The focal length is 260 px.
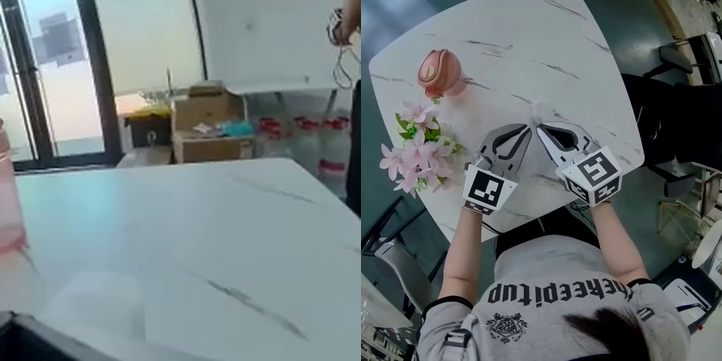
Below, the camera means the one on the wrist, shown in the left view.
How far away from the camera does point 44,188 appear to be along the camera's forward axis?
45.7 cm

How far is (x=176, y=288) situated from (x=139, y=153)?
6.700ft

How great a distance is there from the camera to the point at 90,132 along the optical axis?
2657 millimetres

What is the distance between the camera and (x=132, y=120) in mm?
2264

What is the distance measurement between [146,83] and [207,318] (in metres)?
2.529

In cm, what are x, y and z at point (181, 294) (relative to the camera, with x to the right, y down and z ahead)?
(0.7, 10.4, 25.3)

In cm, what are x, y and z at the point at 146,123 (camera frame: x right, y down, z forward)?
(-25.8, -46.8, 227.7)

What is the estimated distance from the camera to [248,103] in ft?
6.376

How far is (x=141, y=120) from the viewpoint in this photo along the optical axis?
7.415ft

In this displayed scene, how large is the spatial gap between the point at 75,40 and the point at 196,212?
99.88 inches

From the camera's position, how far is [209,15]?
6.954 ft

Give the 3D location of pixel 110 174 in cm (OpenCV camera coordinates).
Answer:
(-13.0, -1.2, 51.0)

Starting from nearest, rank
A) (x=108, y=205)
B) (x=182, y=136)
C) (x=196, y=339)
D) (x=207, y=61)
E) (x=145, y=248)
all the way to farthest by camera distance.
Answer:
1. (x=196, y=339)
2. (x=145, y=248)
3. (x=108, y=205)
4. (x=182, y=136)
5. (x=207, y=61)

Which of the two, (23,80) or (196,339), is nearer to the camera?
(196,339)

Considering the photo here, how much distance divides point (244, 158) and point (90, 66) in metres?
1.631

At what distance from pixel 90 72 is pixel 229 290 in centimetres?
259.9

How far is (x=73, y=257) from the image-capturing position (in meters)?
0.282

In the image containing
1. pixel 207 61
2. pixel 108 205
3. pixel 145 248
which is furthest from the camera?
pixel 207 61

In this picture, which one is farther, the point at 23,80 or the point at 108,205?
the point at 23,80

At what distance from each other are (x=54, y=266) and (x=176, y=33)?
2.549 m

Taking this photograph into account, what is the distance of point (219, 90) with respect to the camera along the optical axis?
6.751ft

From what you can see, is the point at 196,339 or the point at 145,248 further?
the point at 145,248

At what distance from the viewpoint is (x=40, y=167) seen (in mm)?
2701
